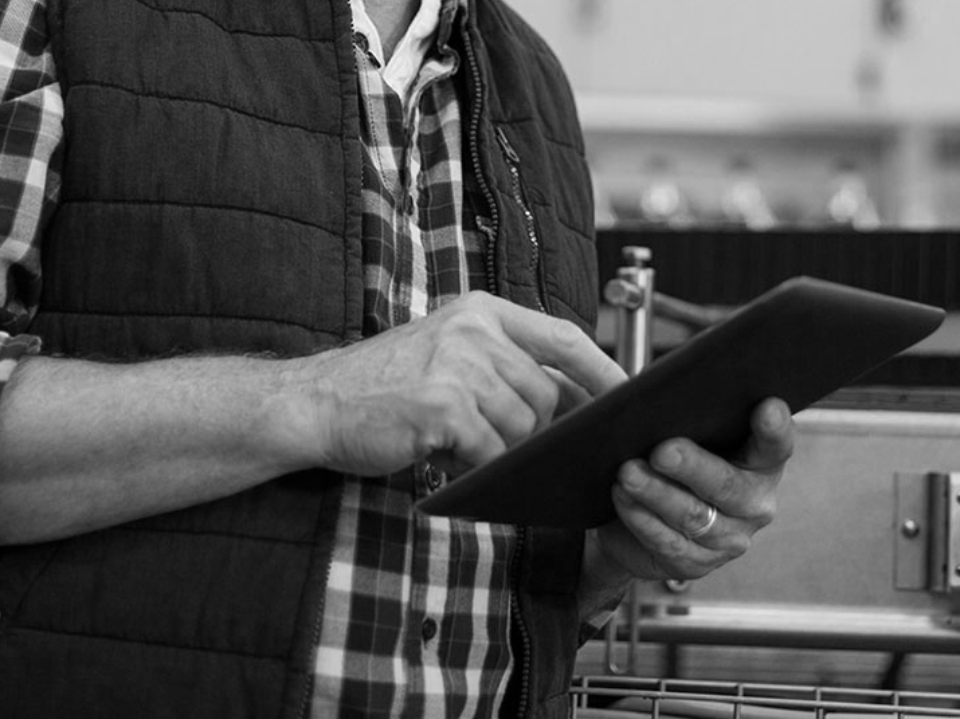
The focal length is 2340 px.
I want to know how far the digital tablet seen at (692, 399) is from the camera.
1.026 meters
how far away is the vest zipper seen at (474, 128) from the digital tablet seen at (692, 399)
0.334 meters
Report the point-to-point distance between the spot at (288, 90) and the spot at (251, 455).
0.209 meters
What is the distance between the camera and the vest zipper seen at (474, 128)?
1.312 meters
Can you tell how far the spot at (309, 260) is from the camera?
1.157 meters
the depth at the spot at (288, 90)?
1.192 meters
